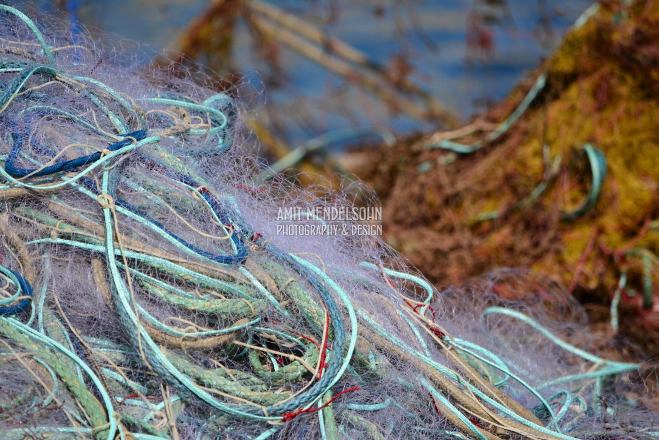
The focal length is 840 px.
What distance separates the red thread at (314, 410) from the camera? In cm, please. Estimated at 78.2 cm.
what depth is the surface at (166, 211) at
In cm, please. Around 86.4 cm.
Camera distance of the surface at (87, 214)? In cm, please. About 83.0 cm.
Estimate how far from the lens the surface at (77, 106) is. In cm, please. It's roughly 89.7 cm from the lens.
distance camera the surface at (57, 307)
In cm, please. It's about 81.6 cm away.
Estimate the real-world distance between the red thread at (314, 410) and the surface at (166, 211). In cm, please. Around 25.5 cm.
